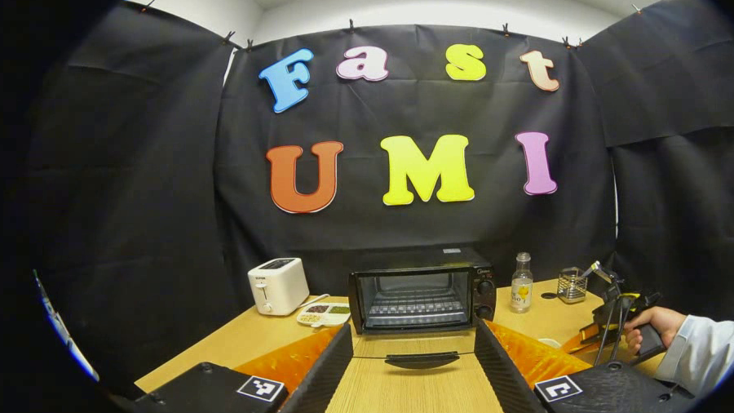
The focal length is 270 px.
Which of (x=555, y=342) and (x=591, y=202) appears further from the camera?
(x=591, y=202)

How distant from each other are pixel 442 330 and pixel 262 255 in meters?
0.739

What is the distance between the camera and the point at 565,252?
778 millimetres

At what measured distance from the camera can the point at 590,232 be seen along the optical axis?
75.5 cm

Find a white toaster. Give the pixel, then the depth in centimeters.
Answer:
[277, 285], 67.4 centimeters

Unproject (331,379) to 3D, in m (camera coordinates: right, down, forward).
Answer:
(-0.022, 0.094, 0.100)

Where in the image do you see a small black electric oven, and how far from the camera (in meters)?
[421, 289], 0.737 meters

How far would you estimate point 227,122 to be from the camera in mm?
942

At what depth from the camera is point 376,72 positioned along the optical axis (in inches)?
37.86

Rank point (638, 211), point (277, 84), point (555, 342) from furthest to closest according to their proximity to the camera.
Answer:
point (277, 84) > point (638, 211) > point (555, 342)

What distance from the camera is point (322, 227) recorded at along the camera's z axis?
0.942 m

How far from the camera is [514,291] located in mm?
555

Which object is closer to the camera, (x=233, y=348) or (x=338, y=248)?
(x=233, y=348)

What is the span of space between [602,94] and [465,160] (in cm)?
84.4

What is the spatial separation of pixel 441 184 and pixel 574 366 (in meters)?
0.884

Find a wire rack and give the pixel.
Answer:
(571, 285)

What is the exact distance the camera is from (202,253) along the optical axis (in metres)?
0.825

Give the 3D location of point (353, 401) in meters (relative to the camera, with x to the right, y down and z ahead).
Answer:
(-0.045, 0.362, 0.317)

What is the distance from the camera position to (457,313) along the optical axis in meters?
0.552

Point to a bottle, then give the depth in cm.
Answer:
(522, 283), 54.1 cm

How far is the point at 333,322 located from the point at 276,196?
1.873 feet
